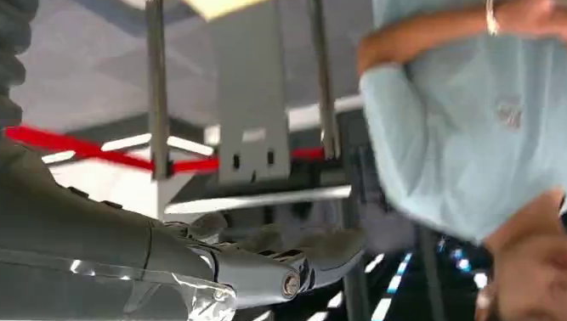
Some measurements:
Compute the depth of the point at x=126, y=81 in camera coordinates. Give it in centimeters. Answer: 256.3 centimeters.
checking depth order, the point at x=141, y=115 or the point at x=231, y=105 nearer the camera? Answer: The point at x=231, y=105.
Is distance camera to the point at x=276, y=47 smaller than 80 centimeters? Answer: No.
Along the viewing direction, how far away is the point at x=235, y=101 in centimeters? Answer: 109.5 centimeters.
How far apart, point to point, are the point at x=237, y=17 and the point at x=220, y=175 in centimeters? Answer: 52.5 centimeters.
Report the point-to-point distance between the point at x=231, y=105 and the point at x=141, y=115. Give it in centimeters. Answer: 243.5 centimeters.
Estimate how far from the lens the point at x=237, y=17 is. Give it in centimeters. Answer: 117.1 centimeters.
